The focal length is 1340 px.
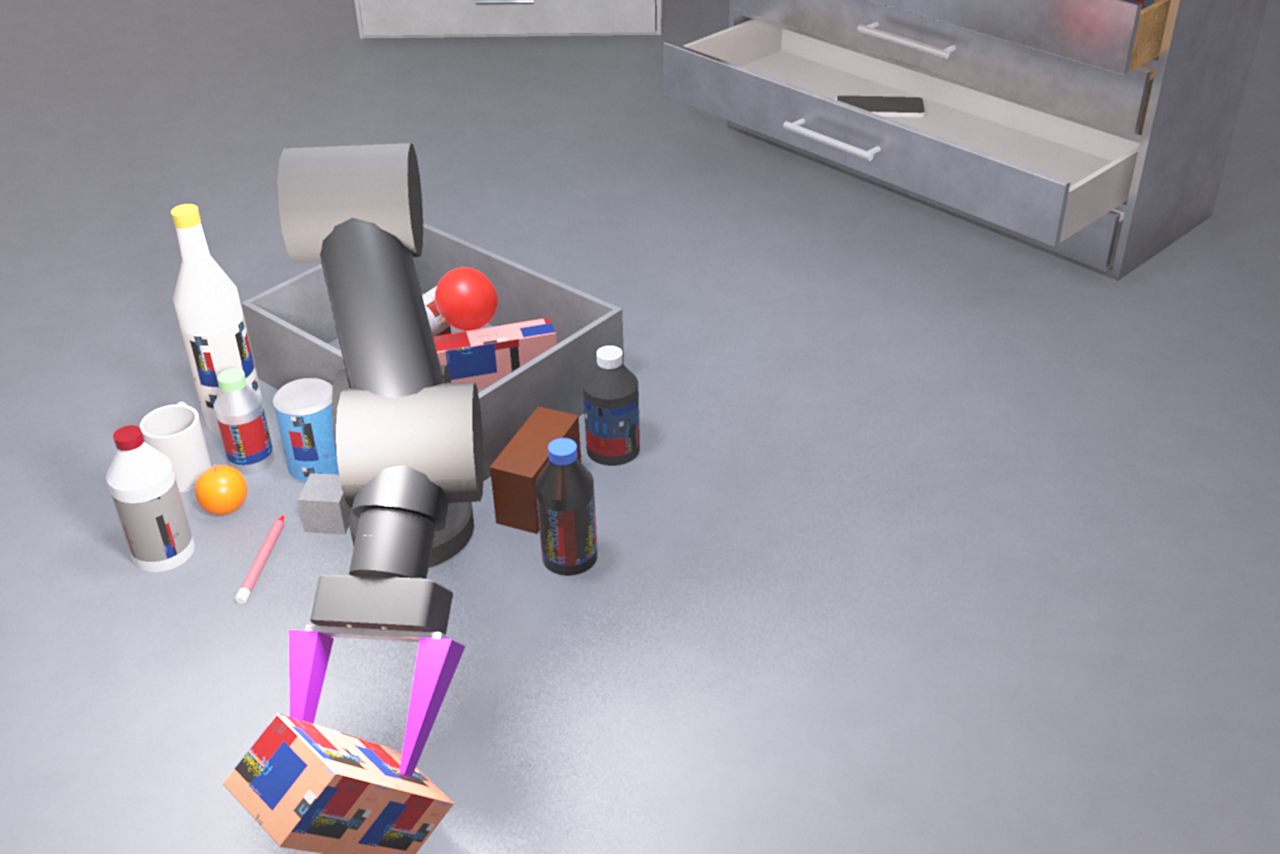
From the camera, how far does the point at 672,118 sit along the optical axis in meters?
2.495

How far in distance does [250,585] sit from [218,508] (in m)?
0.133

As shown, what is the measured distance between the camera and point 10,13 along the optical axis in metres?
3.033

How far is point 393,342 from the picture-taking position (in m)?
1.190

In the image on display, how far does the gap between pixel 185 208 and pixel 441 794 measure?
794 millimetres

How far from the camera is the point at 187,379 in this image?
1828 mm

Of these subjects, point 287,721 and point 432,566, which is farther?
point 432,566

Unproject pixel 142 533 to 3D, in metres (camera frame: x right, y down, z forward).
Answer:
(-0.550, 0.118, 1.483)

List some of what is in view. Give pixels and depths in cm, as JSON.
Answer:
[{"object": "mug", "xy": [178, 441], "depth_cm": 159.1}, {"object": "can", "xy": [307, 427], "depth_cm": 158.7}]

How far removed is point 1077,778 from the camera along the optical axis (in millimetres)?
1260

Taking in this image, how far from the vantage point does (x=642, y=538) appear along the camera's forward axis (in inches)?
60.87

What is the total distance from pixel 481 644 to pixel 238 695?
25.0 centimetres

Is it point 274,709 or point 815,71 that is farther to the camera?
point 815,71

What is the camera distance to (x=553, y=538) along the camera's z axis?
4.820 ft

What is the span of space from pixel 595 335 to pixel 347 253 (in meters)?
0.533

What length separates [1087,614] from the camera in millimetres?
1433

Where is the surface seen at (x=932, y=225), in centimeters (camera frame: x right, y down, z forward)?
(46.6, -32.1, 213.9)

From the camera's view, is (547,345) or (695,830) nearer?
(695,830)
